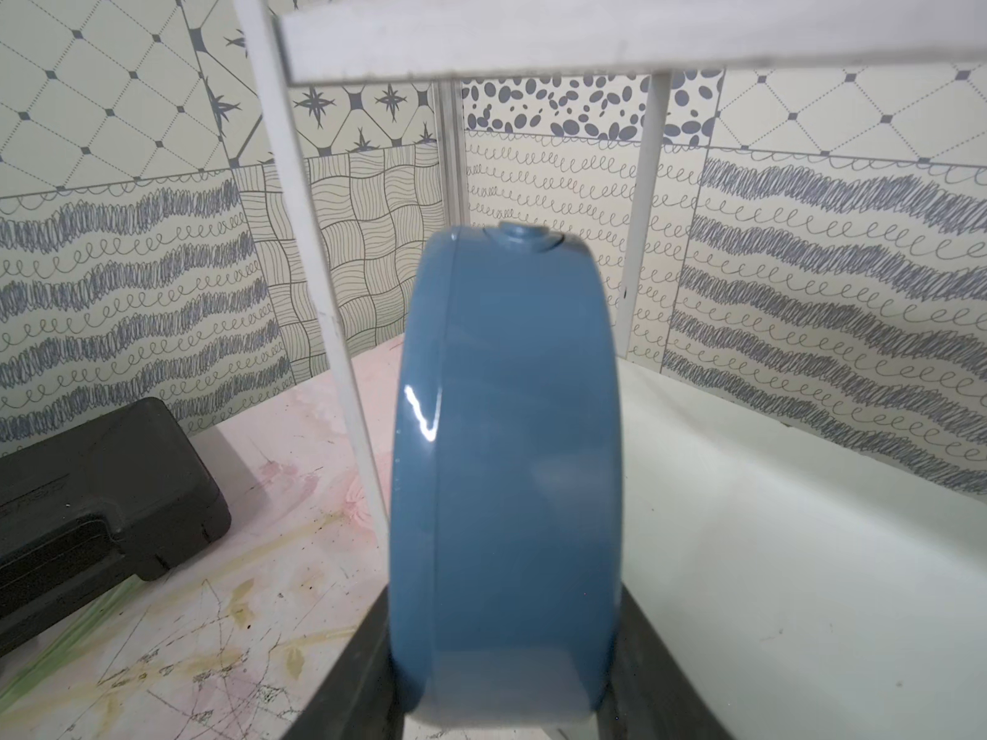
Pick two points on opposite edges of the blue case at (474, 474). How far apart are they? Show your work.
Real size ≈ 3.7 cm
Edge pixels: (392, 472), (622, 478)
Apparent size = √((622 - 392)² + (478 - 472)²) = 230 px
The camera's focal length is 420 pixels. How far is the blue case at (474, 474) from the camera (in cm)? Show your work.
Distance = focal length × real size / apparent size = 420 × 3.7 / 230 = 6.8 cm
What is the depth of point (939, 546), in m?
0.174
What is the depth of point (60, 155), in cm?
37.5
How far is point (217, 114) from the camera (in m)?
0.449
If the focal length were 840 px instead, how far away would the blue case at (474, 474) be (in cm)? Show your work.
Distance = focal length × real size / apparent size = 840 × 3.7 / 230 = 13.5 cm
